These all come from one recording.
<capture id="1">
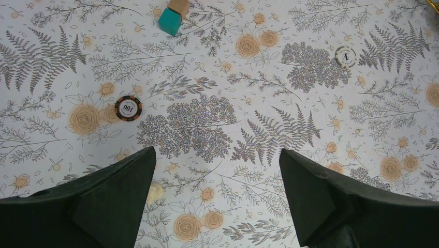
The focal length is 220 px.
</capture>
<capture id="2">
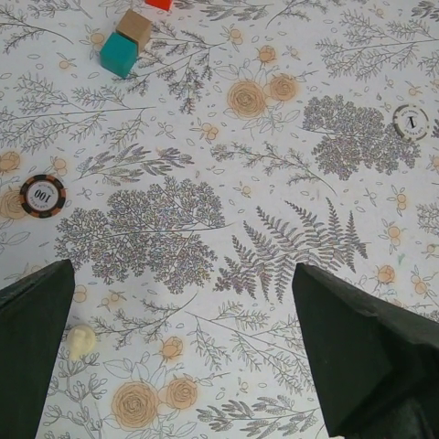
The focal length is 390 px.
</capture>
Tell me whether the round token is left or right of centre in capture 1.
left
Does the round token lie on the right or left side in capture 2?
right
